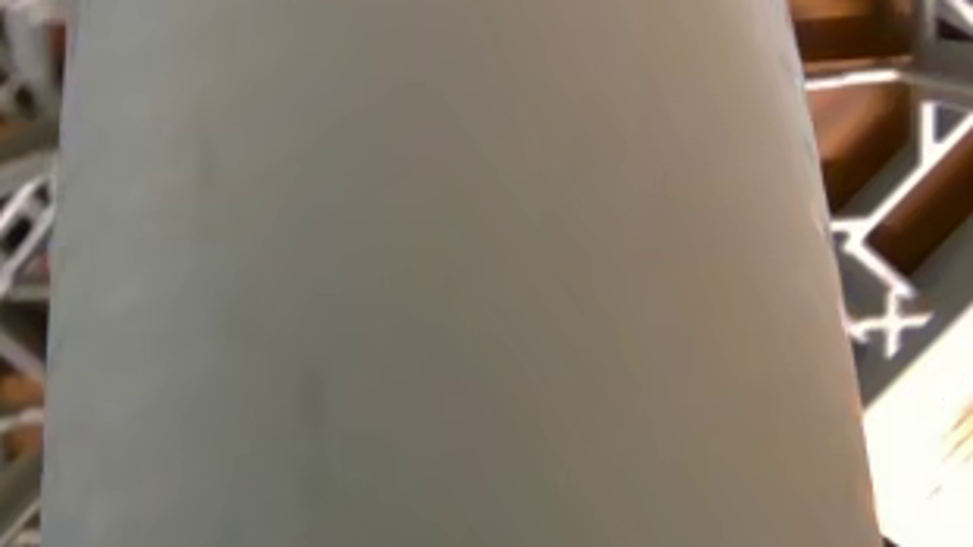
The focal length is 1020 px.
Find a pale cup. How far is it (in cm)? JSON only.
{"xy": [442, 298], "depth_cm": 6.4}
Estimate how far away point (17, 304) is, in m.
0.285
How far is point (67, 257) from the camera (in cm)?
8.1
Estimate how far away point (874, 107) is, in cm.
26.5
